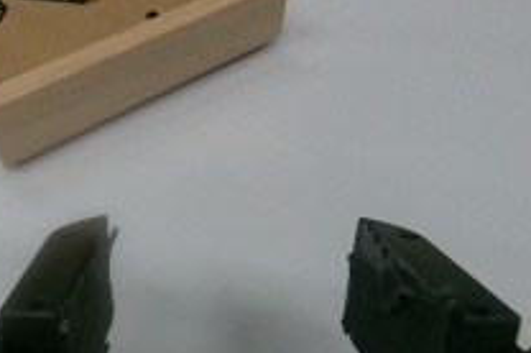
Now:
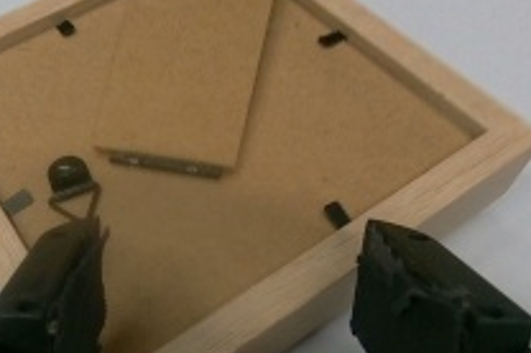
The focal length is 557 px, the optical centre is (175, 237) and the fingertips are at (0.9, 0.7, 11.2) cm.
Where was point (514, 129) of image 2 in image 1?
out of view
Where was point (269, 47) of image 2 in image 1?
out of view
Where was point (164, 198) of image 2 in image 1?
[48, 12]
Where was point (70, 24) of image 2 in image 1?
out of view
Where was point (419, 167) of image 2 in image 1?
out of view
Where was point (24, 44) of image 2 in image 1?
out of view
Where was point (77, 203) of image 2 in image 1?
out of view
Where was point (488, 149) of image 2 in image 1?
out of view
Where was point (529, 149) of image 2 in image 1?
out of view
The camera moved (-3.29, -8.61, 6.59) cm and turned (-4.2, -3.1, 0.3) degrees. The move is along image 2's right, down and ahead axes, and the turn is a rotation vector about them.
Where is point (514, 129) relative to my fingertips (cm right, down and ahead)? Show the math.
In image 1: out of view, so can't triangulate
Depth by eye ≈ 12.6 cm
Right of the camera = (x − centre x) × depth / focal length = (514 − 175) × 12.6 / 557 = 7.7 cm
Down from the camera = (y − centre y) × depth / focal length = (129 − 237) × 12.6 / 557 = -2.4 cm
Offset = (right, down, depth) − fingertips = (7.7, -2.4, 12.6) − (0.9, 0.7, 11.2) = (6.8, -3.1, 1.4) cm
Between the fingers? no
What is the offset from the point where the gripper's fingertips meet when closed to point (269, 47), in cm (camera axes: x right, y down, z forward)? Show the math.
In image 1: out of view, so can't triangulate
Depth by eye ≈ 15.2 cm
Right of the camera = (x − centre x) × depth / focal length = (269 − 175) × 15.2 / 557 = 2.6 cm
Down from the camera = (y − centre y) × depth / focal length = (47 − 237) × 15.2 / 557 = -5.2 cm
Offset = (right, down, depth) − fingertips = (2.6, -5.2, 15.2) − (0.9, 0.7, 11.2) = (1.7, -5.9, 4.0) cm
Between the fingers? no
